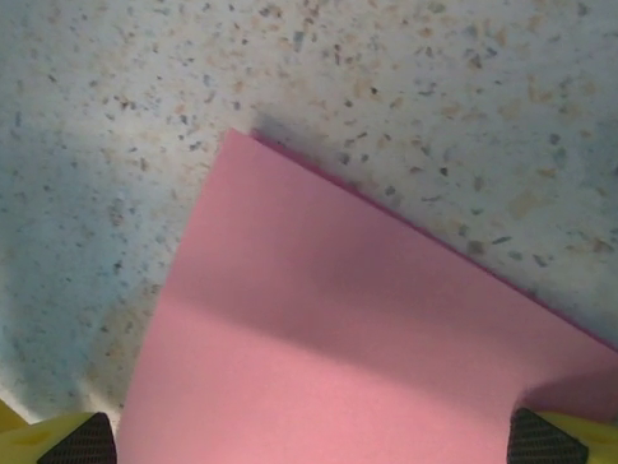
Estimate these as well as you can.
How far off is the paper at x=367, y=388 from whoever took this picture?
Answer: 11.0 cm
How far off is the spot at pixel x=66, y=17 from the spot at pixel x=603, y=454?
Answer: 18.0 cm
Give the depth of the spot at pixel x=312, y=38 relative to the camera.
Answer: 11.1 cm
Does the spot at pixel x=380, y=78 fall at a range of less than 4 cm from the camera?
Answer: Nope
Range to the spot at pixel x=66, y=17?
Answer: 16.0 cm
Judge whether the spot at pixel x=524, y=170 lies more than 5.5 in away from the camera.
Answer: Nope
